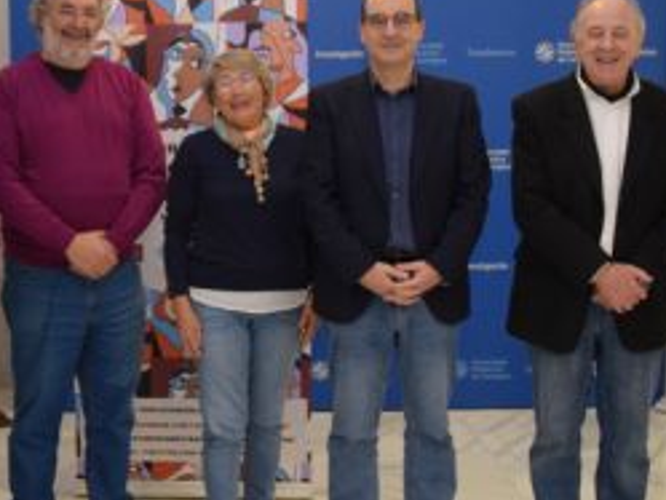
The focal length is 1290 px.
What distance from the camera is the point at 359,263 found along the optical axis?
129 inches

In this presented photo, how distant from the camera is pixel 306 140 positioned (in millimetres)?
3428

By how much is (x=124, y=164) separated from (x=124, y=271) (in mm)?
311

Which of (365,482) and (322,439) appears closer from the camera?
(365,482)

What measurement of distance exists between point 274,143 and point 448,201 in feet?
1.59

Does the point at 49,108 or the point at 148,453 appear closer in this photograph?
the point at 49,108

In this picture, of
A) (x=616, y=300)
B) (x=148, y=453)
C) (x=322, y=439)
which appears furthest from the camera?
(x=322, y=439)

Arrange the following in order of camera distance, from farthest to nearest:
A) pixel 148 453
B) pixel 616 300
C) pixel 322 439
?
pixel 322 439, pixel 148 453, pixel 616 300

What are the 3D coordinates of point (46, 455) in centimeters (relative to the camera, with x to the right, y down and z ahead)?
(-83, 60, 373)

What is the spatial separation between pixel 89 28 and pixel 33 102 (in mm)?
260

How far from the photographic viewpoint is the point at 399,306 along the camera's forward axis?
3391 mm

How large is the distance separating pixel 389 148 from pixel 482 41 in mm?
2496

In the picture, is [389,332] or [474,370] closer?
[389,332]

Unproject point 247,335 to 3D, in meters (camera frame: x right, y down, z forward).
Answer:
(-0.23, 0.23, 3.47)

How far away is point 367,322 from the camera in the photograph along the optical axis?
134 inches

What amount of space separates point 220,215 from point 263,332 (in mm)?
337

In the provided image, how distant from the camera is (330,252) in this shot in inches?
130

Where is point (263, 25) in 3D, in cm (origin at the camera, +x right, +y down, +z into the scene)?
(-28, -91, 520)

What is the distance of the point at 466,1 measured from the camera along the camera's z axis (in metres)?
5.72

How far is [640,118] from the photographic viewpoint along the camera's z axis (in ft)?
11.2

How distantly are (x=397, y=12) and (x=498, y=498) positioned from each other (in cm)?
192

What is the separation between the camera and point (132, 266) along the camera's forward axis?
147 inches

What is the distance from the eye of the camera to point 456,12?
572 cm
